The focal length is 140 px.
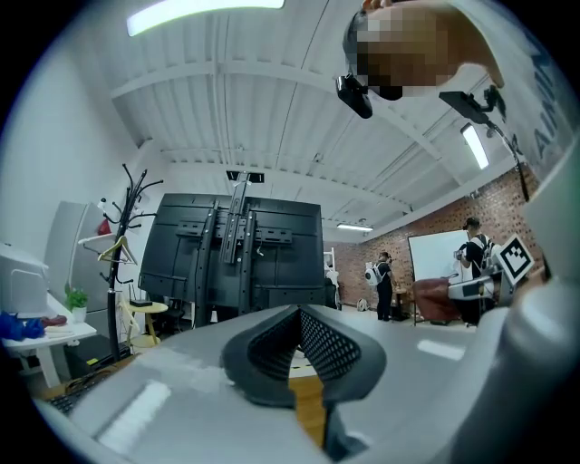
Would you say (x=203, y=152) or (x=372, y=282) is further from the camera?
(x=372, y=282)

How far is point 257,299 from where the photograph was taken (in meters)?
0.667

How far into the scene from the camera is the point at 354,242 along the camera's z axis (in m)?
4.487

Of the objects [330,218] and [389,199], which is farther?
[330,218]

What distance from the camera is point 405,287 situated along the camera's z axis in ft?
8.842

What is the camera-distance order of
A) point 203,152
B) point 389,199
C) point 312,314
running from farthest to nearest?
point 389,199 > point 203,152 > point 312,314

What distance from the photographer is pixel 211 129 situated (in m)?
1.405

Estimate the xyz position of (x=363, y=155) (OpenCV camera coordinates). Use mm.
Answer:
(1098, -1226, 1781)

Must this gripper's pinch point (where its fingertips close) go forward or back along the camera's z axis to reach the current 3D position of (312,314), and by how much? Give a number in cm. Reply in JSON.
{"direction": "back", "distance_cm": 2.1}

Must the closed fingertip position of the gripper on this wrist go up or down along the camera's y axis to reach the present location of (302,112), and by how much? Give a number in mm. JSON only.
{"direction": "up", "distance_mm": 1482}

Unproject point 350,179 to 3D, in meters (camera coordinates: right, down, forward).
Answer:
(1.089, -1.040, 2.349)

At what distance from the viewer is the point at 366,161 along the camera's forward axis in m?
1.890

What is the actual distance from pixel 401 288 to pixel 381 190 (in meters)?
2.491

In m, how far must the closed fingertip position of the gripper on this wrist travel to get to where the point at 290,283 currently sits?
0.667

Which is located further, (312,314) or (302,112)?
(302,112)

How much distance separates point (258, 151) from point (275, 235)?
1.745 metres

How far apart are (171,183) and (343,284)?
5.583m

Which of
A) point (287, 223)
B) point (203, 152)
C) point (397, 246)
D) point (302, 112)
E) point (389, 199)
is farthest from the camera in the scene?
point (397, 246)

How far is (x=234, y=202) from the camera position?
748mm

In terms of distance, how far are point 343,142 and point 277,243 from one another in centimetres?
179.1

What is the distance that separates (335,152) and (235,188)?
67.56 inches

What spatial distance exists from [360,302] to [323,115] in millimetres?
4775

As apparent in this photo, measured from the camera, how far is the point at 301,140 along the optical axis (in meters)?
1.645

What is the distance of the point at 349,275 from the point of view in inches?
177.32

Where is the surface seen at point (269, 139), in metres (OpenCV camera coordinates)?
(-0.313, -1.329, 1.645)

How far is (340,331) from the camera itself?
65 mm

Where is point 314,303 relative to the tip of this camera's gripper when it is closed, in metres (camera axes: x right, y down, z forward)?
(0.118, 0.327, 0.601)
